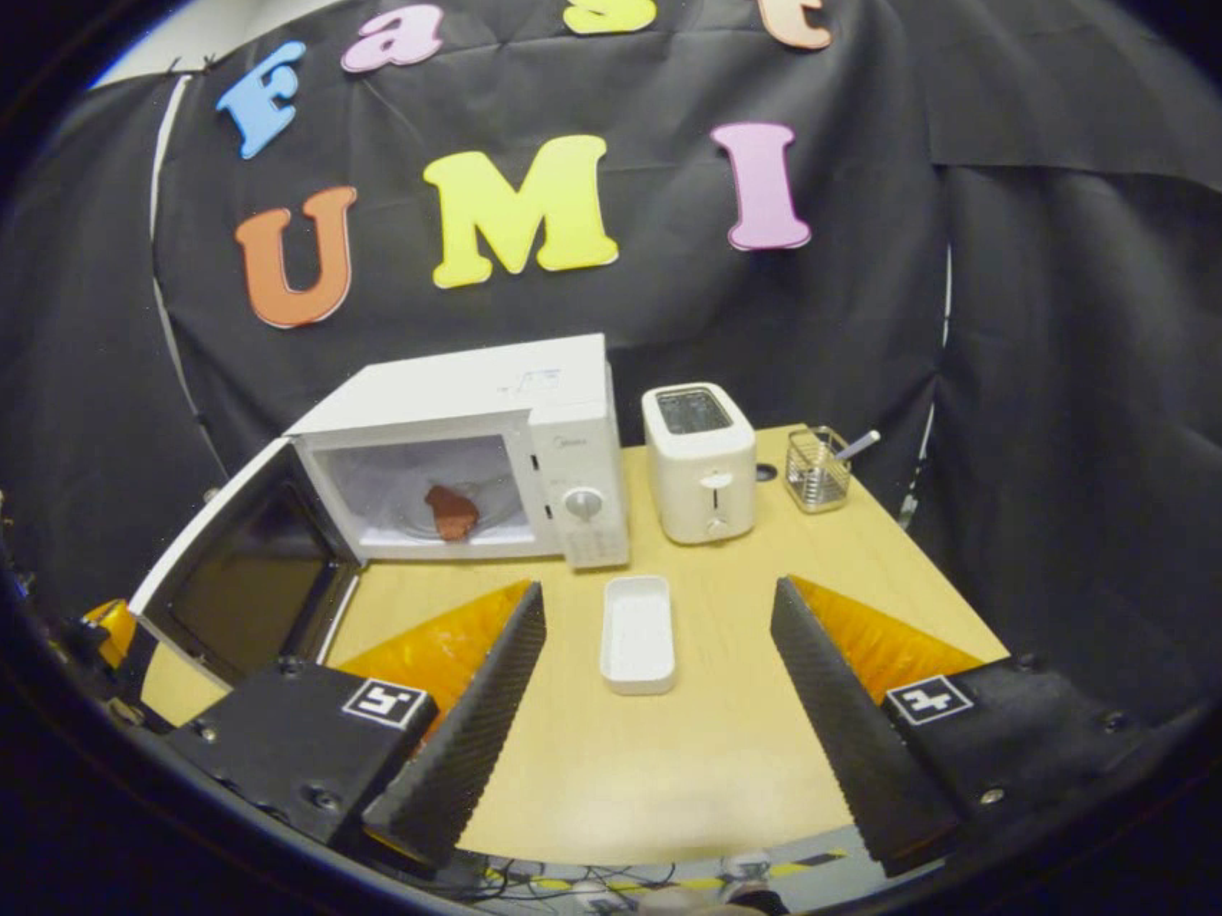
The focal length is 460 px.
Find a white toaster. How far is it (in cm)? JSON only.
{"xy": [701, 437], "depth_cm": 55.8}
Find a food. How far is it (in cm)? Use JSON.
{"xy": [453, 508], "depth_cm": 61.1}
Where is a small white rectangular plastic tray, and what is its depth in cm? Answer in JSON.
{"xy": [638, 597], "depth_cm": 47.8}
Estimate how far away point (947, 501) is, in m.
0.924
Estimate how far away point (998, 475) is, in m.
0.726
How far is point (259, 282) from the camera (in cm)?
66.7
